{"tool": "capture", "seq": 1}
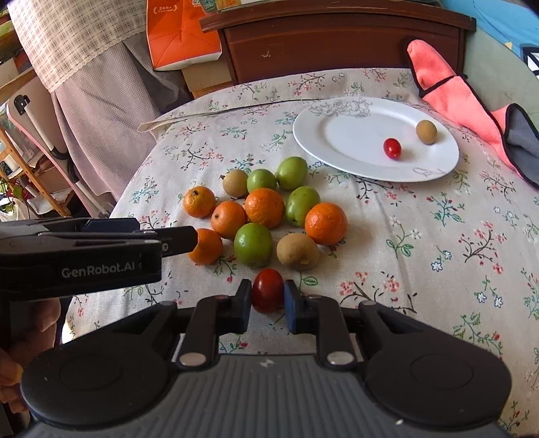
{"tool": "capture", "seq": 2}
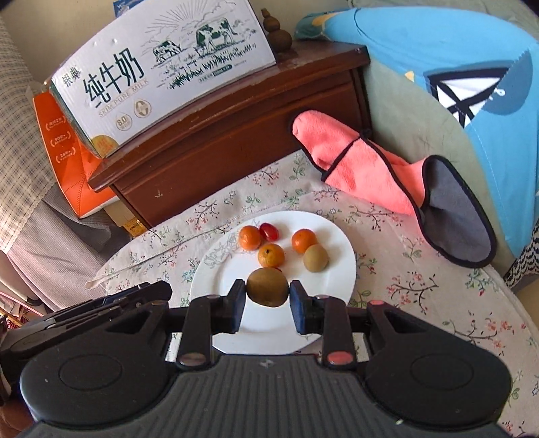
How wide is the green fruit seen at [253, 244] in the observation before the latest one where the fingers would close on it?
Something like 3.0 centimetres.
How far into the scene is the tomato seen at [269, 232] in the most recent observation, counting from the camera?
It's about 32.1 centimetres away.
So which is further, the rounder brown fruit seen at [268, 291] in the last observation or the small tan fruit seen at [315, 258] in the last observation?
The small tan fruit sits farther back.
